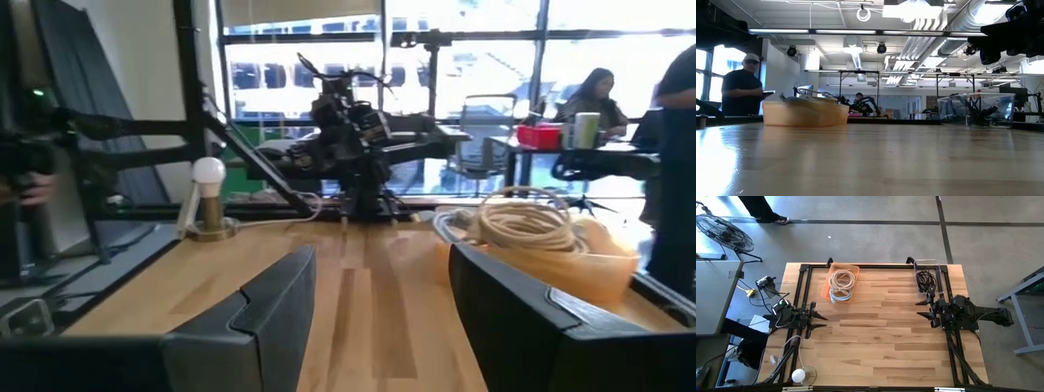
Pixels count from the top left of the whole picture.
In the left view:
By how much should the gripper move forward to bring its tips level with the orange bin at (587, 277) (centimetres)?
28.5cm
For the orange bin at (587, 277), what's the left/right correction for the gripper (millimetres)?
right by 285mm
